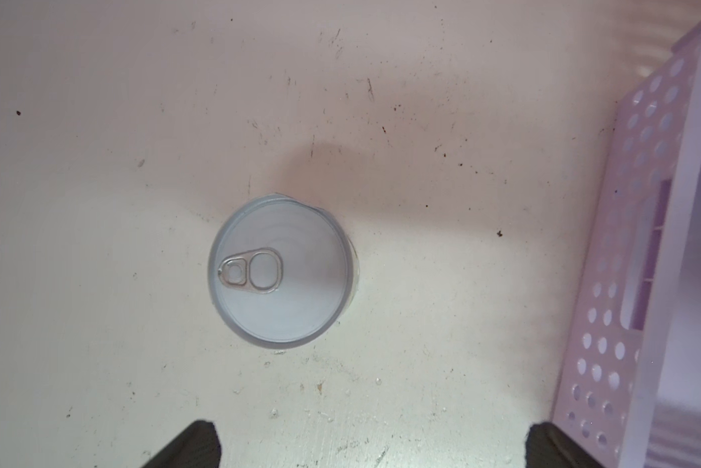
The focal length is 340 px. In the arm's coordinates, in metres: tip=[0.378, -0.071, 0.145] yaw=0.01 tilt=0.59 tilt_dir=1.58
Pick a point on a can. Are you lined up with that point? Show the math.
Can: pixel (284, 263)
Going straight down, the gripper lands at: (370, 355)
Gap right in the picture ≈ -0.044 m
Gap up in the picture ≈ 0.053 m
Picture right, in the arm's axes = (cos(yaw), sin(yaw)) = (cos(0.01), sin(0.01)) = (1.000, 0.010)
Picture up, in the arm's axes = (-sin(yaw), cos(yaw)) = (-0.010, 1.000)
Move = gap right × picture right + gap up × picture up = -0.044 × (1.000, 0.010) + 0.053 × (-0.010, 1.000) = (-0.045, 0.053) m
Goal = tip + move = (0.378, -0.071) + (-0.045, 0.053) = (0.333, -0.018) m
Length of the move = √((-0.045)² + 0.053²) = 0.070 m
Lined up (within 0.02 m)? 0.070 ≥ 0.02, so no
